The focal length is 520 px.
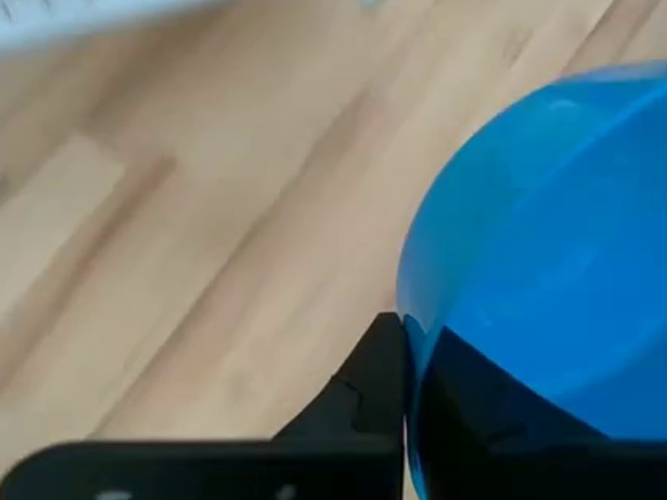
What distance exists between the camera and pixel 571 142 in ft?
0.261

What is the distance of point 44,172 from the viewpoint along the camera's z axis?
1.145ft

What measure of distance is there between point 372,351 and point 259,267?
1.055 ft

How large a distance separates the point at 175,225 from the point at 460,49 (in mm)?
280

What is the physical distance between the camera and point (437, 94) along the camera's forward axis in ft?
1.447

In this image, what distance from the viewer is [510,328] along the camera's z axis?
142 millimetres

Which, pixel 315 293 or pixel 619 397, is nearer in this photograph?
pixel 619 397

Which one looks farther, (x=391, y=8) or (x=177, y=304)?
(x=391, y=8)

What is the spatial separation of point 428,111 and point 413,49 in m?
0.053

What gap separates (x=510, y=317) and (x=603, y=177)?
0.143 ft

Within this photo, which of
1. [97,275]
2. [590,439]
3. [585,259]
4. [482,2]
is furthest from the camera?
[482,2]

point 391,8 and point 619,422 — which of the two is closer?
point 619,422

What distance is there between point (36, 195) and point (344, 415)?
34.9 centimetres

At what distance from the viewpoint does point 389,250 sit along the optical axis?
436 millimetres

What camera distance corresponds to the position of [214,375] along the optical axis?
395 mm

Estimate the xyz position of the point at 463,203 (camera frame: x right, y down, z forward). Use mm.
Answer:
(25, -9, 97)

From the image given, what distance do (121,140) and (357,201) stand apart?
17.9 centimetres

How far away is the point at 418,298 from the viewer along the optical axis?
95mm

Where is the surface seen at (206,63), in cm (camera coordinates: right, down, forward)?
(-9.0, -13.4, 37.7)

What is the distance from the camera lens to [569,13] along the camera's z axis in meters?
0.482

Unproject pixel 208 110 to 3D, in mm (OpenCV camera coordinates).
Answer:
(-90, -101, 380)

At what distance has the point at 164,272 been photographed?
37.8cm

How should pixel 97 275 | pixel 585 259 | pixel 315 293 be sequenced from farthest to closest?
1. pixel 315 293
2. pixel 97 275
3. pixel 585 259
